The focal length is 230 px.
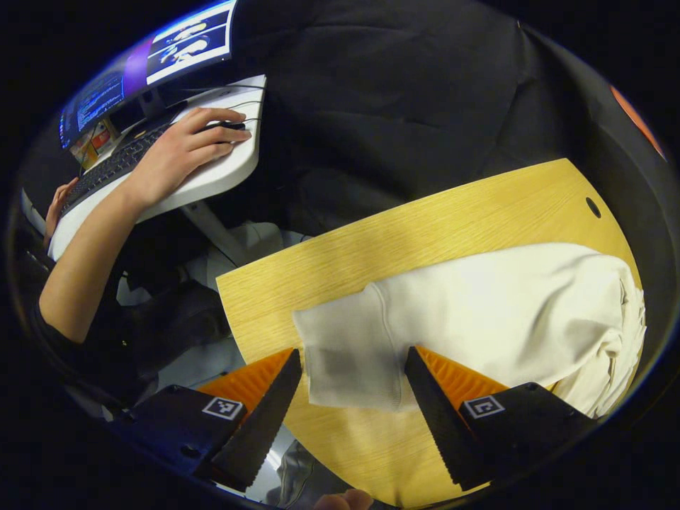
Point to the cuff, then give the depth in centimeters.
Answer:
[345, 361], 13.7 centimeters

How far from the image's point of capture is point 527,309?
14.1 centimetres

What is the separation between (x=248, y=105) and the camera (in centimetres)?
30.0

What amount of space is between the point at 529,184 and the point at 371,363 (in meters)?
0.314

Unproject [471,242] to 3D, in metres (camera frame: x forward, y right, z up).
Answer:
(0.175, 0.115, 0.013)

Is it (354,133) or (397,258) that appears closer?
(397,258)

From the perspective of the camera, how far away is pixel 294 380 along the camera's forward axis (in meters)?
0.120

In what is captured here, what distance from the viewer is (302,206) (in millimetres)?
1059

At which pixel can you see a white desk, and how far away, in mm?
[217, 177], 196 mm

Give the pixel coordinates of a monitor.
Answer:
(139, 71)

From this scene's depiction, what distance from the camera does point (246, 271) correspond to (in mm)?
165

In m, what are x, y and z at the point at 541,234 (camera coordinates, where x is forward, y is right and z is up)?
(0.179, 0.225, 0.028)

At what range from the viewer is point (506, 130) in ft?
1.443

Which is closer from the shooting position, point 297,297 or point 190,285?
point 297,297

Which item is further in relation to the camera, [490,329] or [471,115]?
[471,115]

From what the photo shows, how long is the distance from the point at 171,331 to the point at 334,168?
80.5 centimetres

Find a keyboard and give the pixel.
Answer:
[111, 166]

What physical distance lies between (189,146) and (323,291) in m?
0.211

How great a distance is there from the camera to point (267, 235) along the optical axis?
42.86 inches

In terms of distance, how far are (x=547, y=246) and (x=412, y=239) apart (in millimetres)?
158

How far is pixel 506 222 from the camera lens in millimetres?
184
